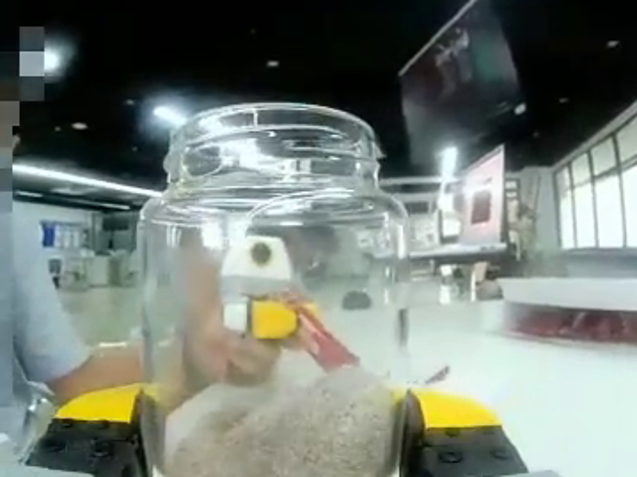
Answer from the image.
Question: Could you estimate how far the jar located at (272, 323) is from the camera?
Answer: Approx. 78 millimeters.

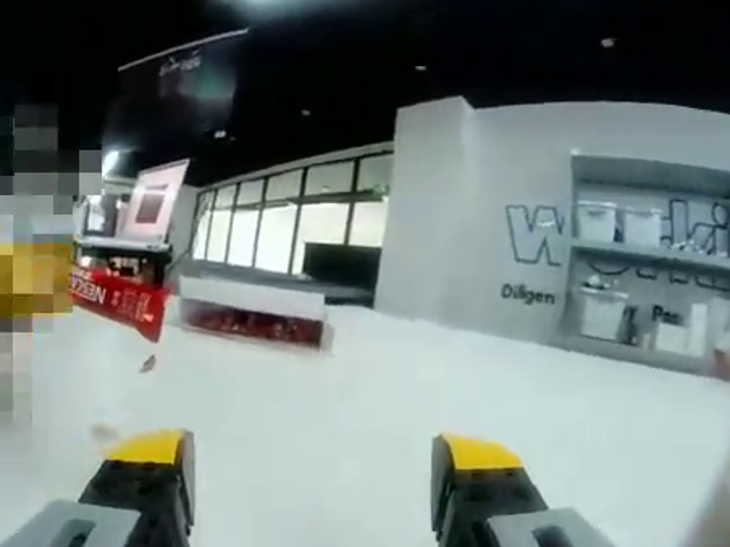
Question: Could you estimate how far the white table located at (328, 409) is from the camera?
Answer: Approx. 301 millimeters.

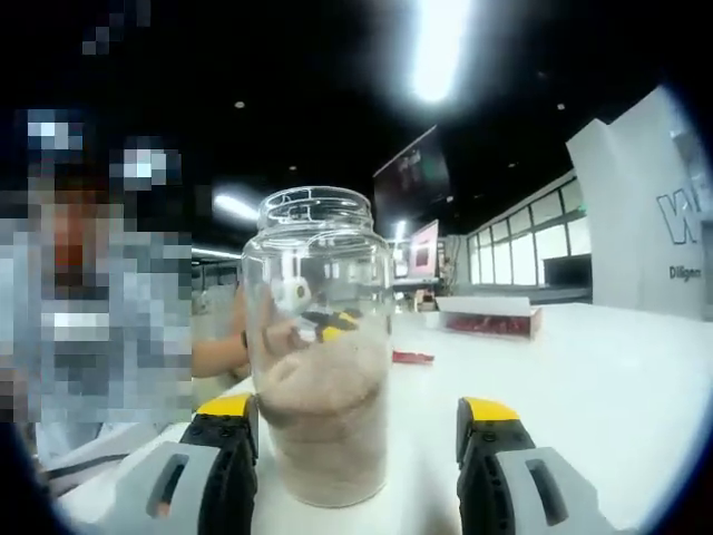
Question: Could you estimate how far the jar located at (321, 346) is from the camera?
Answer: Approx. 90 millimeters.

